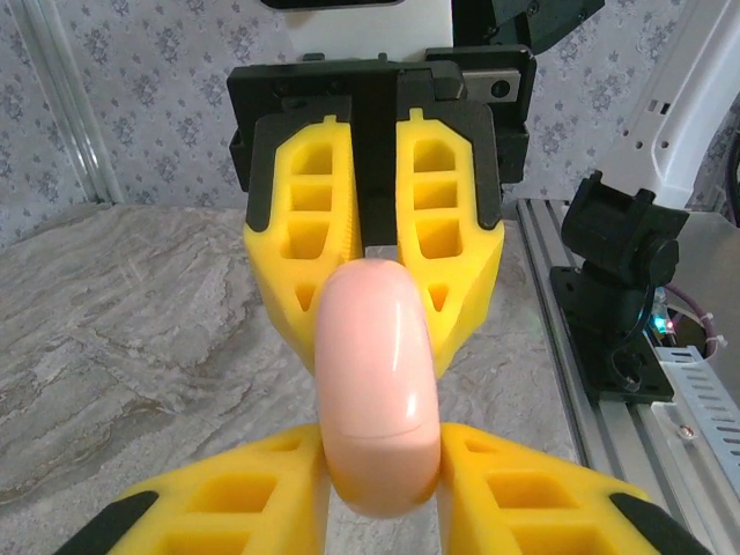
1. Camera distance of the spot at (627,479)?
32.2 centimeters
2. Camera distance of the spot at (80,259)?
59.2 centimeters
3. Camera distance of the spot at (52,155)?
72.5 centimeters
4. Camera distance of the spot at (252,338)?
45.6 centimeters
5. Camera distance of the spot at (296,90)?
13.5 centimeters
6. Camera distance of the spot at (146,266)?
57.5 centimeters
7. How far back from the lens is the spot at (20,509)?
31.0 centimeters
